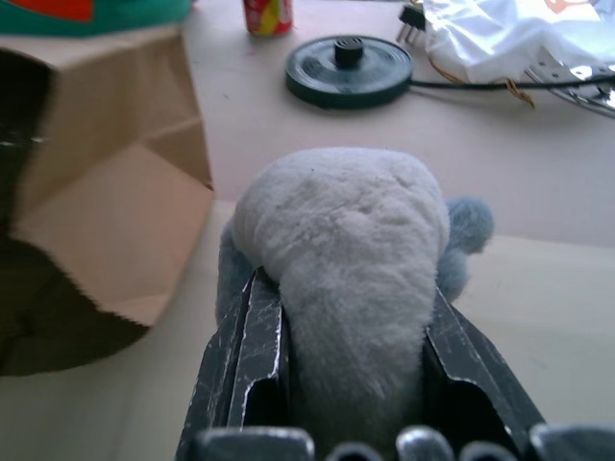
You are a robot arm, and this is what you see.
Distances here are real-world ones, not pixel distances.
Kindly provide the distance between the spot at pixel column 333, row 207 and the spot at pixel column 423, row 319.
Approx. 26 mm.

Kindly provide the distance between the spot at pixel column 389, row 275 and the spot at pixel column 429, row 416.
Approx. 23 mm.

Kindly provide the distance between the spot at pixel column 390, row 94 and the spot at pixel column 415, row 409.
Approx. 297 mm.

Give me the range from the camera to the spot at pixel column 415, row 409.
Approx. 60 mm.

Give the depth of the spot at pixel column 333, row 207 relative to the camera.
Approx. 73 mm.

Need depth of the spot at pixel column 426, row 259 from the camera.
Approx. 68 mm.

